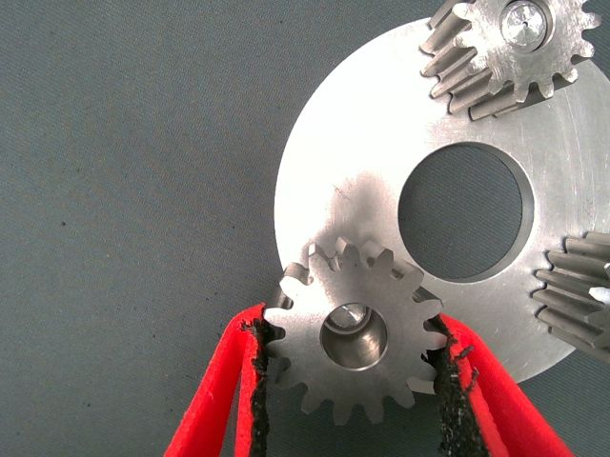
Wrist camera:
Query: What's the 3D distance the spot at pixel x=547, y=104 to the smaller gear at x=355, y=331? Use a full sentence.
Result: The distance separating the spot at pixel x=547, y=104 and the smaller gear at x=355, y=331 is roughly 11.0 cm.
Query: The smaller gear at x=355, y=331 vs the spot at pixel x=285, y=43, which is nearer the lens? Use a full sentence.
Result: Of the two, the smaller gear at x=355, y=331 and the spot at pixel x=285, y=43, the one nearest the camera is the smaller gear at x=355, y=331.
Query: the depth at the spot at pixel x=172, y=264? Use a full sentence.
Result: The estimated depth of the spot at pixel x=172, y=264 from the camera is 13.8 cm.
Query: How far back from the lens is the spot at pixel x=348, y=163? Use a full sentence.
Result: The distance between the lens and the spot at pixel x=348, y=163 is 13.1 cm.
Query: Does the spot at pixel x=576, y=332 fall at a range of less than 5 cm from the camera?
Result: no
